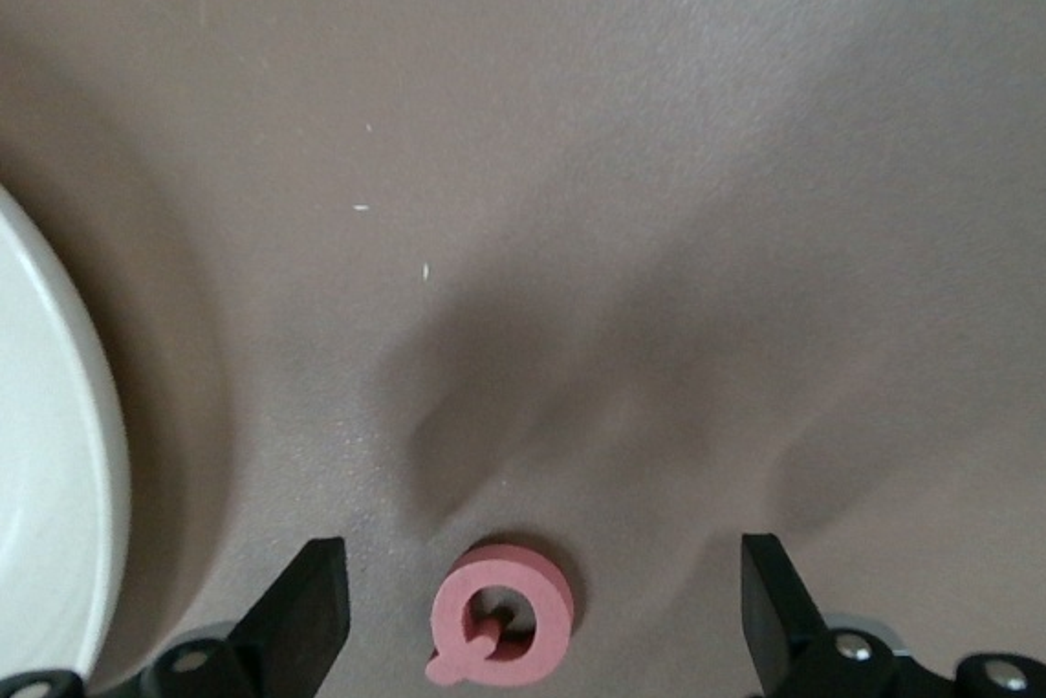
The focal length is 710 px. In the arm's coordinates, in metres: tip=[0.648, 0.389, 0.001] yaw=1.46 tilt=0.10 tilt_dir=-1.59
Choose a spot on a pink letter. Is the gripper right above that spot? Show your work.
Pink letter: at (499, 610)
Where the gripper would land: (547, 539)
Offset right in the picture ≈ -0.012 m
Offset up in the picture ≈ -0.018 m
Picture right, in the arm's axes = (cos(yaw), sin(yaw)) = (cos(1.46), sin(1.46)) = (0.111, 0.994)
Picture up, in the arm's axes = (-sin(yaw), cos(yaw)) = (-0.994, 0.111)
Move = offset right * picture right + offset up * picture up = -0.012 * (0.111, 0.994) + (-0.018) * (-0.994, 0.111) = (0.017, -0.014) m
New position = tip + move = (0.648, 0.389) + (0.017, -0.014) = (0.665, 0.375) m
Length of the move = sqrt(0.017^2 + (-0.014)^2) = 0.022 m
Lined up (within 0.02 m)? 0.022 >= 0.02, so no
